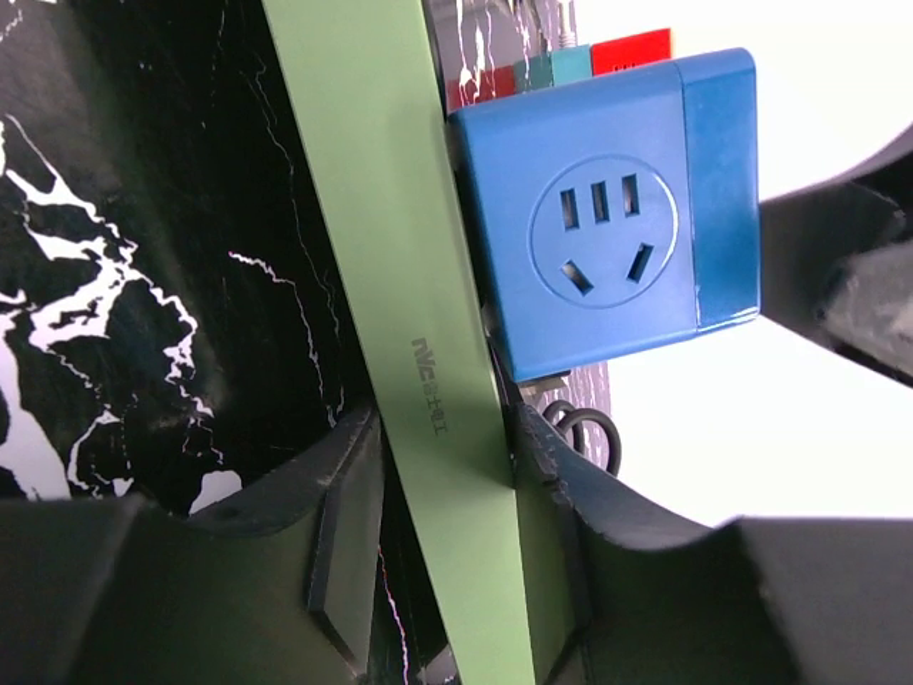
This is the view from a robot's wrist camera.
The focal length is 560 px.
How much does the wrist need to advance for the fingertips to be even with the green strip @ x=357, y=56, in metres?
That'd be 0.026 metres.
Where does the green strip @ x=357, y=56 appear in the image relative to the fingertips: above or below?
In the image, the green strip @ x=357, y=56 is above the fingertips.
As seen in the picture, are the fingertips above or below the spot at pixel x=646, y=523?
In the picture, the fingertips are above the spot at pixel x=646, y=523.
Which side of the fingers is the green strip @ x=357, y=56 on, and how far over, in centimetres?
Something like 1.7 centimetres left.
